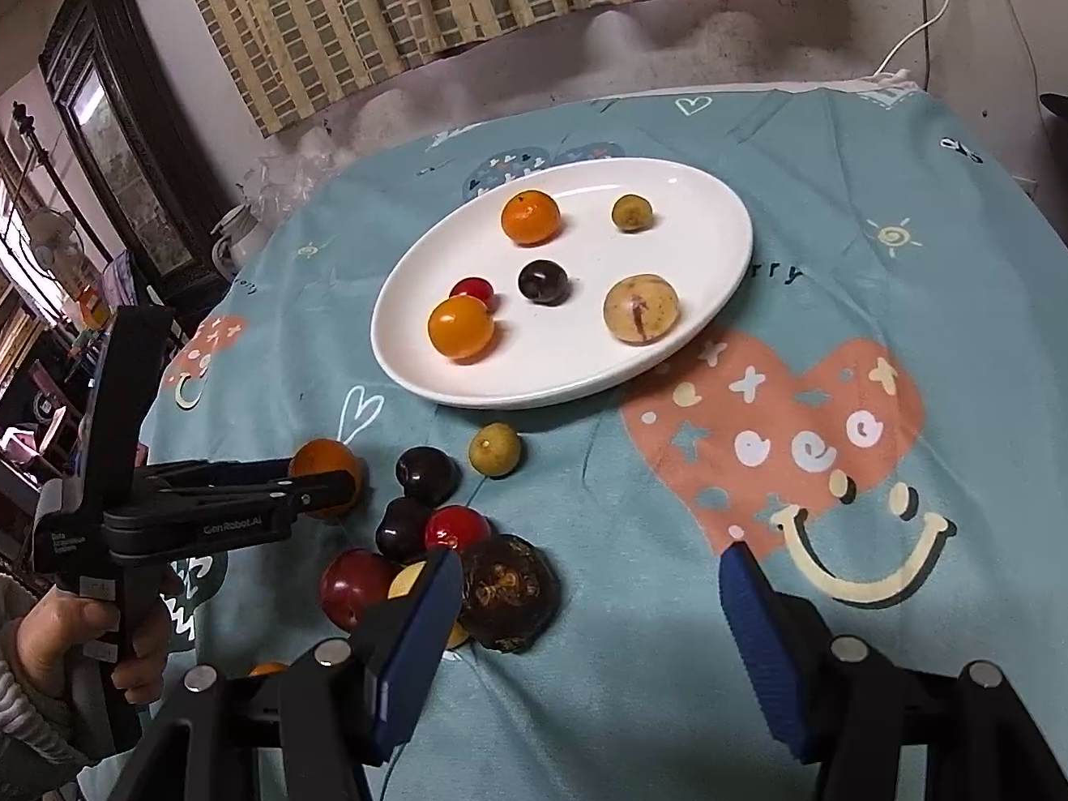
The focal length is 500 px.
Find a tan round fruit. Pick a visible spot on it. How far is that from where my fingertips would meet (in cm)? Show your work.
Where the fingertips would meet: pixel (598, 563), depth ≈ 12.9 cm
Tan round fruit: pixel (494, 450), depth ≈ 24.0 cm
Ahead = object depth − fingertip depth = 24.0 − 12.9 = 11.1 cm
Right of the fingertips ≈ -4.9 cm
Down from the fingertips ≈ -2.5 cm
Total distance = √(ahead² + right² + down²) = √(11.1² + (-4.9)² + (-2.5)²) = 12.4 cm
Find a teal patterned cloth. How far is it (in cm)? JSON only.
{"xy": [589, 790], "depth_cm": 15.1}
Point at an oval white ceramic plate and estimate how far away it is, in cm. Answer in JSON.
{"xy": [553, 355], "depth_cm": 28.6}
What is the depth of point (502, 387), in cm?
28.0
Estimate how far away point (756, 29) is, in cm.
73.8
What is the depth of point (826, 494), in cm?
19.6
